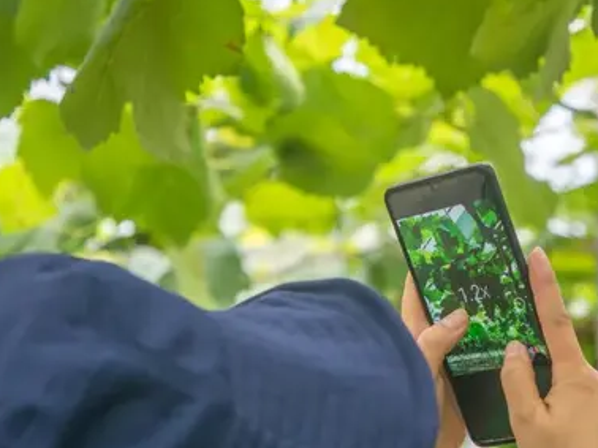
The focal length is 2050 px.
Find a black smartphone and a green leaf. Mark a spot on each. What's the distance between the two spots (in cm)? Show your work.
Black smartphone: pixel (473, 282), depth ~ 105.8 cm
Green leaf: pixel (158, 49), depth ~ 127.7 cm
Gap across the image ~ 24.2 cm
Depth gap = 127.7 - 105.8 = 21.9 cm
Total distance = sqrt(gap across the image**2 + depth gap**2) = sqrt(24.2**2 + 21.9**2) = 32.6 cm
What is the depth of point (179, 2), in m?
1.272
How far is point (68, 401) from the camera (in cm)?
79.2
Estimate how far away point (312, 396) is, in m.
0.873
